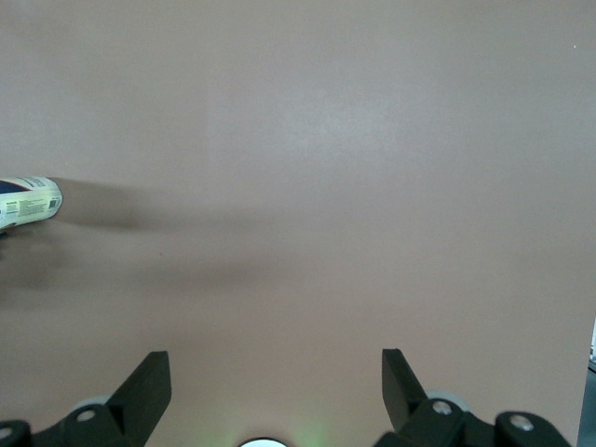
- Tell me which of pixel (572, 410) and pixel (318, 196) is more distant from the lens.
= pixel (572, 410)
- Camera distance of pixel (443, 70), in cm? Just the number.
= 62.4
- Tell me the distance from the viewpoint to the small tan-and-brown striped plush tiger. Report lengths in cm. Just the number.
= not in the image
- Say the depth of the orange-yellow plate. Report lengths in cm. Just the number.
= not in view
